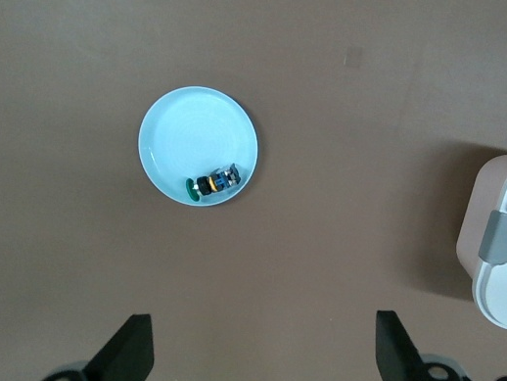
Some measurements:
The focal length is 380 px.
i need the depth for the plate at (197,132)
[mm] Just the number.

592

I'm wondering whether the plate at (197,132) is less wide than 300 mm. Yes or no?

Yes

